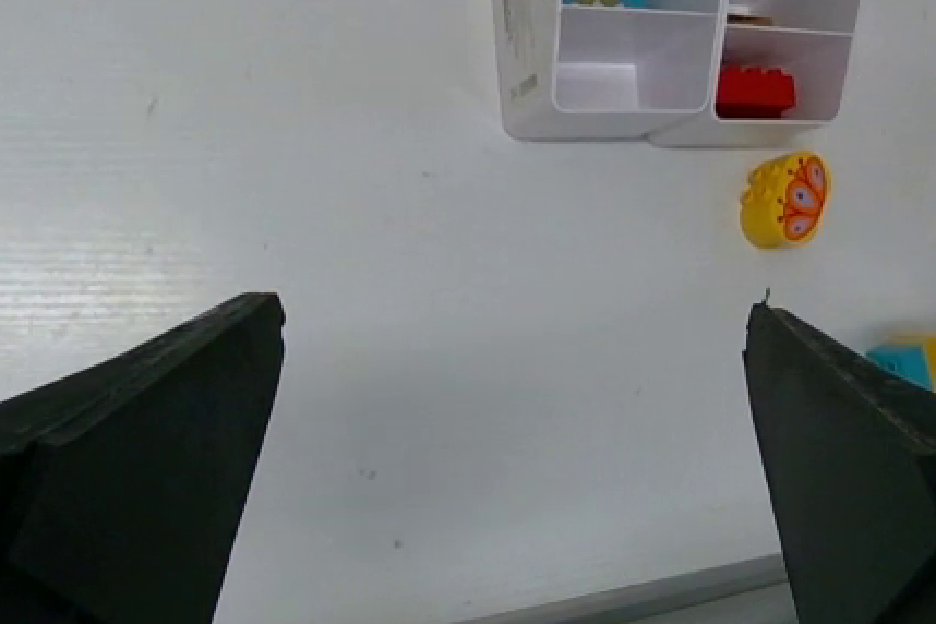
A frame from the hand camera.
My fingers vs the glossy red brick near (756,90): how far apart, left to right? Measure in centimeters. right by 12.8cm
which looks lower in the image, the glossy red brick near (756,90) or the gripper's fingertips the gripper's fingertips
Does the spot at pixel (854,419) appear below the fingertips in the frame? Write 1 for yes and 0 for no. 1
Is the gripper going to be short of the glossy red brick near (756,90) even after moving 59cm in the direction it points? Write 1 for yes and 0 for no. 0
